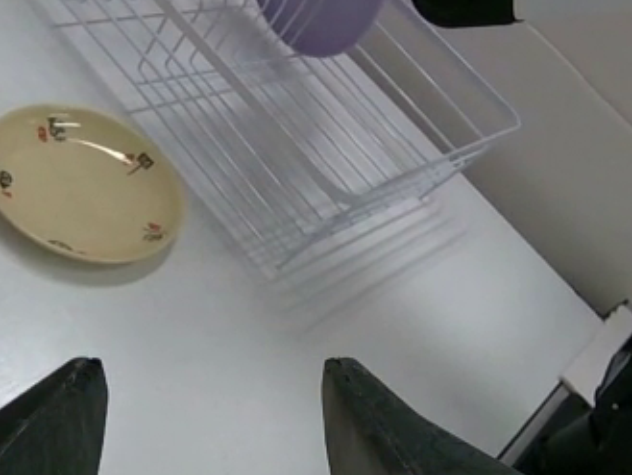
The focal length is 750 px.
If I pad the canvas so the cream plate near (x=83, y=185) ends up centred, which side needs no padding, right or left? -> right
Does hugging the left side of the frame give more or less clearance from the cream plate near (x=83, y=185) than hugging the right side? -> less
